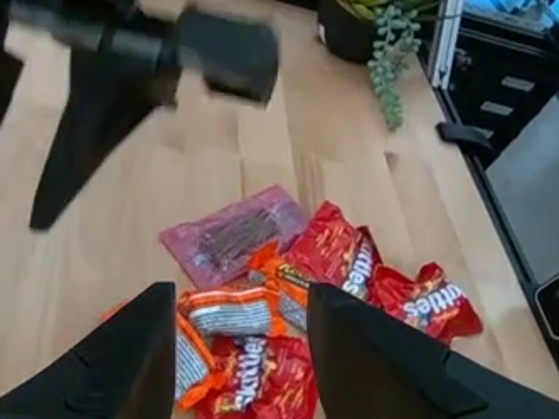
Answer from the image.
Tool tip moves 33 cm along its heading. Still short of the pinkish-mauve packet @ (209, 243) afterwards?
No
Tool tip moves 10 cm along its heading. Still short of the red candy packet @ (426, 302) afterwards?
Yes
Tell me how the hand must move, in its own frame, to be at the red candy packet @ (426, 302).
You'd move 14.2 cm right, 12.8 cm down and 23.2 cm forward.
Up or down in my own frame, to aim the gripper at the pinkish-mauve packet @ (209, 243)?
Shift down.
